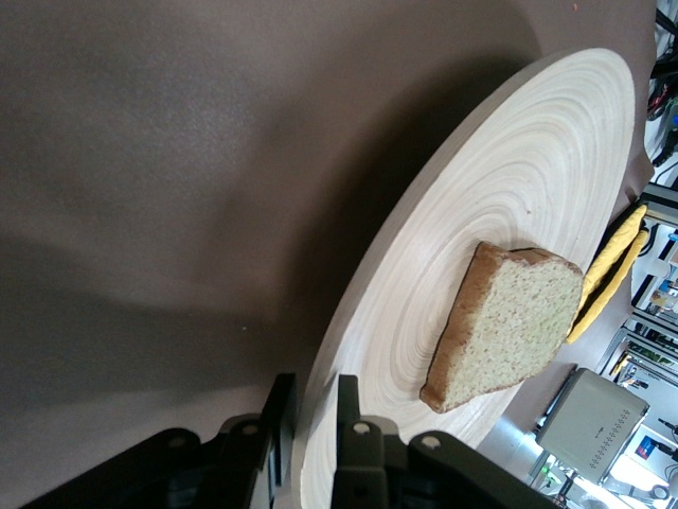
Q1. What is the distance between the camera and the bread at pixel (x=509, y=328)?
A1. 290 mm from the camera.

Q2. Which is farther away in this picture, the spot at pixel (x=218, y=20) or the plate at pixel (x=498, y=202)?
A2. I'd go with the plate at pixel (x=498, y=202).

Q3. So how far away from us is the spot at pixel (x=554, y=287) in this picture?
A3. Depth: 304 mm.

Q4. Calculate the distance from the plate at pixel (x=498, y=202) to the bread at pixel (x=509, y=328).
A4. Just about 103 mm.

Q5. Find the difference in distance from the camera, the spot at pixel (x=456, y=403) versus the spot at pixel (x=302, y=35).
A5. Around 159 mm, I think.

